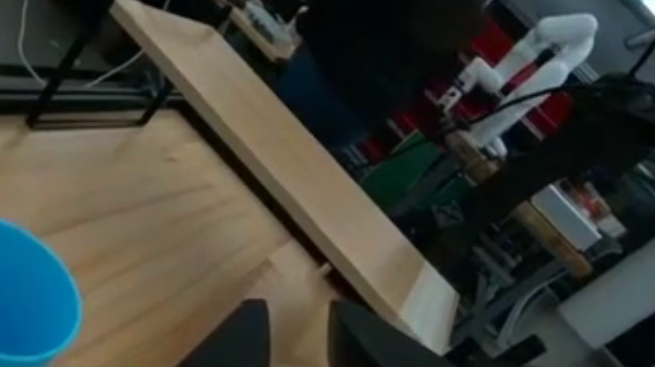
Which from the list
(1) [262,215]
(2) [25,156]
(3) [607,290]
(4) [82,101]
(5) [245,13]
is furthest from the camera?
(3) [607,290]

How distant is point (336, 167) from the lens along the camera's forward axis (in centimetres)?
62.9

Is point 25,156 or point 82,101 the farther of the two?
point 82,101

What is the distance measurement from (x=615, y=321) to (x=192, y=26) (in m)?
4.874

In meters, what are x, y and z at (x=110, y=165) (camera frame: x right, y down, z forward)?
(-0.220, -0.018, 0.590)

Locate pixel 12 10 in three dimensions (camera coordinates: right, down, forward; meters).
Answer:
(-1.511, -0.836, 2.768)

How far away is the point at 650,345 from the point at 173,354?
199.48 inches

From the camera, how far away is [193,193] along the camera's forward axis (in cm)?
69.5

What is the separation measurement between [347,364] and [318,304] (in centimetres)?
65.4

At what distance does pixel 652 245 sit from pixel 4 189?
497.0cm

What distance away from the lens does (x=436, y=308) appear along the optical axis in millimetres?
535

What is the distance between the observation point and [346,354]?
9.1 centimetres

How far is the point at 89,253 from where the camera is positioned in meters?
0.468

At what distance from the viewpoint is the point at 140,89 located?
735mm

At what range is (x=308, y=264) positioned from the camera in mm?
805

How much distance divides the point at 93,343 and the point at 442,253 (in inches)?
18.80

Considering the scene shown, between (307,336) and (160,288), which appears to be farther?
(307,336)

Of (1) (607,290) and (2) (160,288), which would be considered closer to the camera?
(2) (160,288)

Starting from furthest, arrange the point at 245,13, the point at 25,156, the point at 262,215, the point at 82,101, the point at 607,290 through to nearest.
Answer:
1. the point at 607,290
2. the point at 245,13
3. the point at 262,215
4. the point at 82,101
5. the point at 25,156

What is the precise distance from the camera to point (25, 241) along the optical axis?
0.958ft

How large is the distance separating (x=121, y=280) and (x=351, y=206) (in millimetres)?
220

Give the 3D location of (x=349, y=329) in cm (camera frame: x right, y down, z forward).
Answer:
(0.3, 2.2, 9.1)

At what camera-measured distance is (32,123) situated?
535 millimetres
